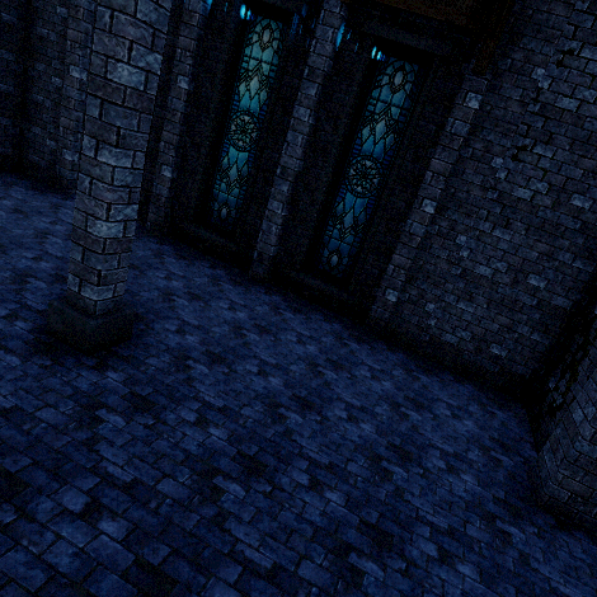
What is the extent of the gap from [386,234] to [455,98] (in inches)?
110

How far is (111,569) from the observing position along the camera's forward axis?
3.08m

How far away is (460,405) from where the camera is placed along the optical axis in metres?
7.02

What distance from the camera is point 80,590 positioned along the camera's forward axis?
291cm

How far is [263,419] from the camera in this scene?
16.9ft

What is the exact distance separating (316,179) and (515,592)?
771 centimetres

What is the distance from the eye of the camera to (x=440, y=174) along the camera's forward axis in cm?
763

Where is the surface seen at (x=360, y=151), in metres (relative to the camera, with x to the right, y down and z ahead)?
(1.33, -3.08, 8.63)

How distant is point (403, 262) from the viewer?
825 cm

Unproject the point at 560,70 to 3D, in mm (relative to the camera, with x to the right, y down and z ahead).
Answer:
(4416, -3818, 6620)

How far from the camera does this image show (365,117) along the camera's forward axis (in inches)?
333

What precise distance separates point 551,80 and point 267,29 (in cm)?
572

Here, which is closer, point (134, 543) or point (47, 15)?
point (134, 543)

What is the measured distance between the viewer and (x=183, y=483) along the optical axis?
13.0ft

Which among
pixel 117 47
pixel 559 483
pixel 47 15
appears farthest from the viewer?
pixel 47 15

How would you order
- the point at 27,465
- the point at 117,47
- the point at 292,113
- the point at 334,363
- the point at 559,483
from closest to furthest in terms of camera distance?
the point at 27,465 < the point at 117,47 < the point at 559,483 < the point at 334,363 < the point at 292,113

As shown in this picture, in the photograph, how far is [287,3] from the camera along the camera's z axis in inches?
324

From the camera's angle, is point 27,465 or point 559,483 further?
point 559,483

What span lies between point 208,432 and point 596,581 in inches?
184

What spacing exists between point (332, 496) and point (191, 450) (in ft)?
5.20

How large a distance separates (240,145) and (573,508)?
925 cm

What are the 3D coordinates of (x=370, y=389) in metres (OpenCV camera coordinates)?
(1.21, 1.52, 6.63)

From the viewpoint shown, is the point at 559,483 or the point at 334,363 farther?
the point at 334,363
